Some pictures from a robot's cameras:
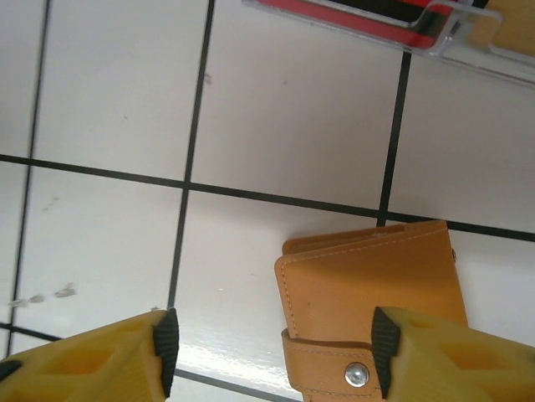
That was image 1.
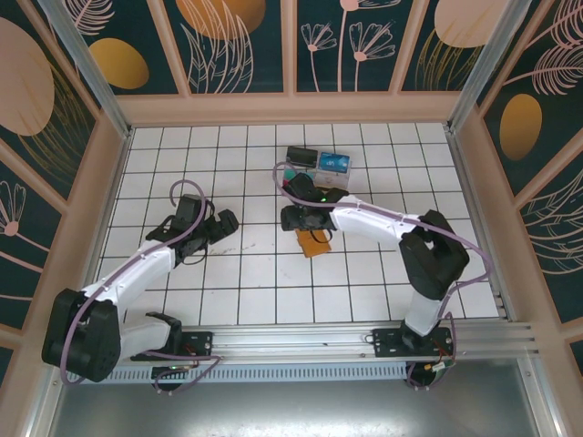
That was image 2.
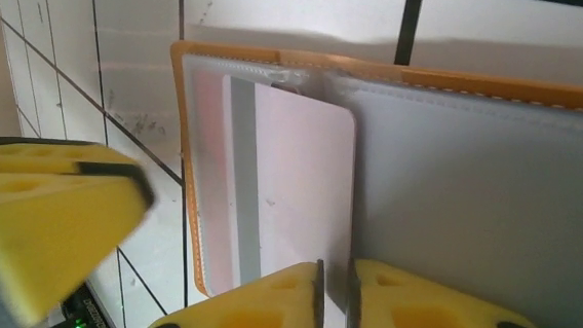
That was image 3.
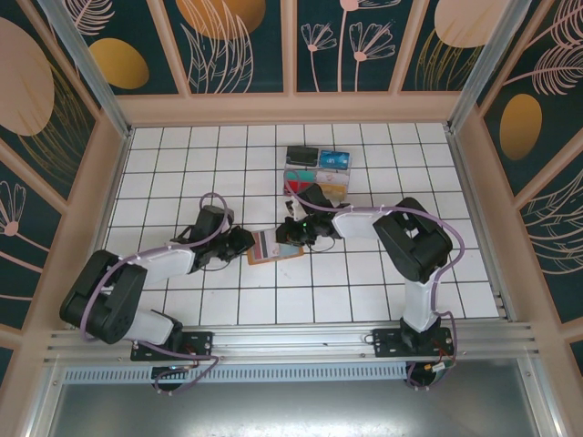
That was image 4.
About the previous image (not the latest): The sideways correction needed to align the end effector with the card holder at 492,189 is 2.4 cm right.
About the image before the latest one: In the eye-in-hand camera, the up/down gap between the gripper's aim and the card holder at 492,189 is 3.5 cm up.
